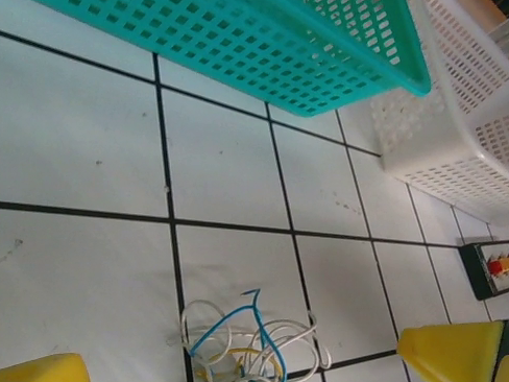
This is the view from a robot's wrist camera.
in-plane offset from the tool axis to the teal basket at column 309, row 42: 1.3cm right, 6.0cm up
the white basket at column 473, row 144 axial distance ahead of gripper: 27.7cm
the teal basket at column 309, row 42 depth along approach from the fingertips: 22.2cm
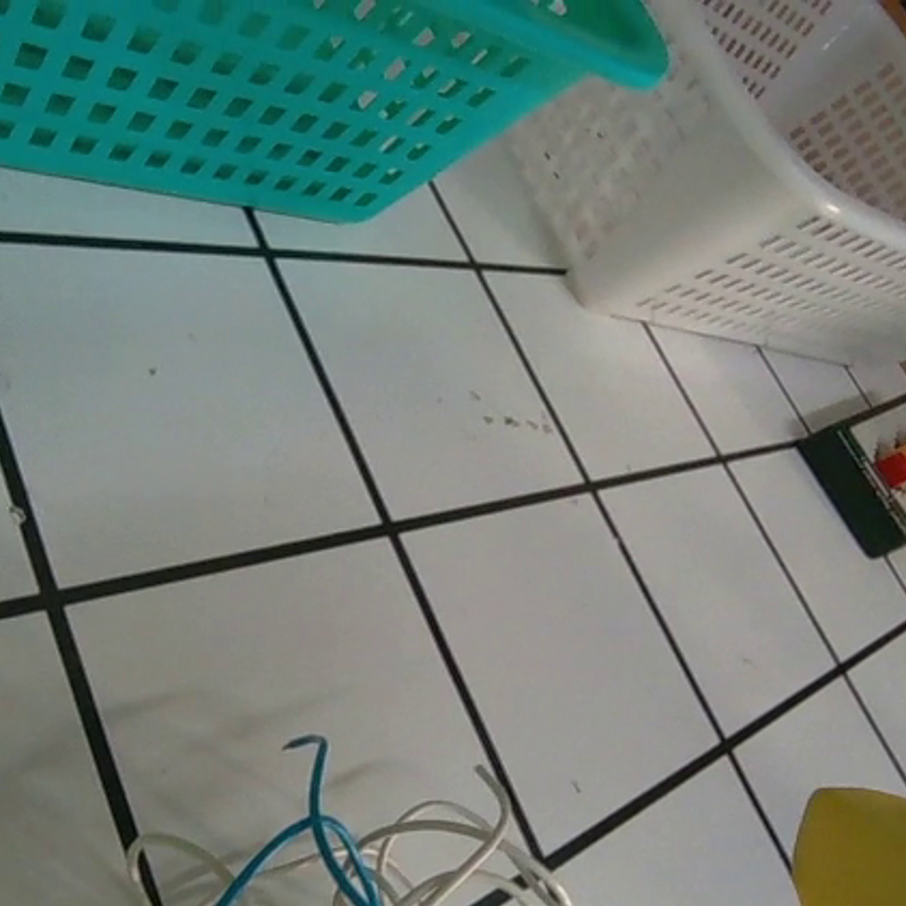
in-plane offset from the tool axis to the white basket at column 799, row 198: 14.0cm right, 4.4cm up
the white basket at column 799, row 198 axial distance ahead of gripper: 22.5cm
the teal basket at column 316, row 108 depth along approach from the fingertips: 18.3cm
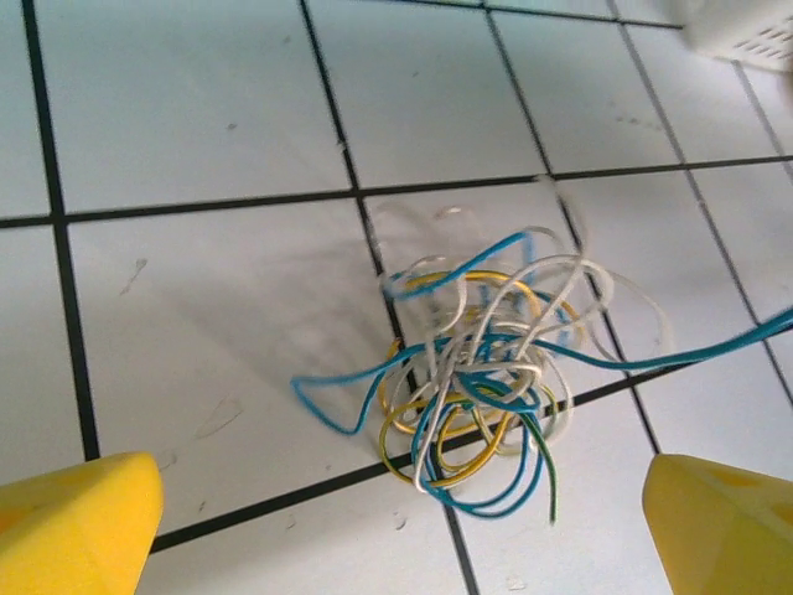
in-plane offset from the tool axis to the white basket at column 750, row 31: 20.7cm right, 8.7cm up
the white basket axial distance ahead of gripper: 26.0cm
